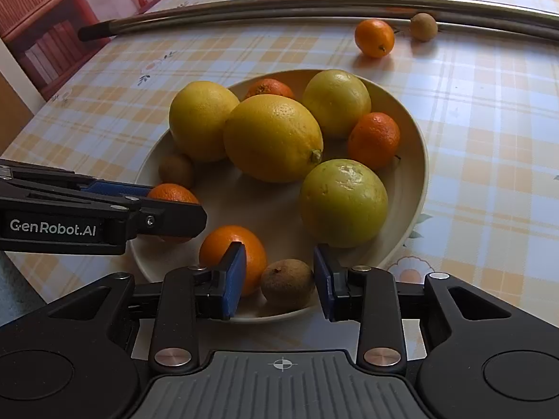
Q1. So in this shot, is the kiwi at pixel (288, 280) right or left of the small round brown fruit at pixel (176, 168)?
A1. Right.

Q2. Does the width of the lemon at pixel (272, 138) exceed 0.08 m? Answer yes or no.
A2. No.

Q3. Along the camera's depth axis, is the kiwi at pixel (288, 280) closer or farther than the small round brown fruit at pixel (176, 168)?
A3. Closer.

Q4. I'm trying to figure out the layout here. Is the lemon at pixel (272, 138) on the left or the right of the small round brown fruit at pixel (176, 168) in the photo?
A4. Right.

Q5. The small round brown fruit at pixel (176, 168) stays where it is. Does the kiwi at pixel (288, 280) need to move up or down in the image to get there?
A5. Up.

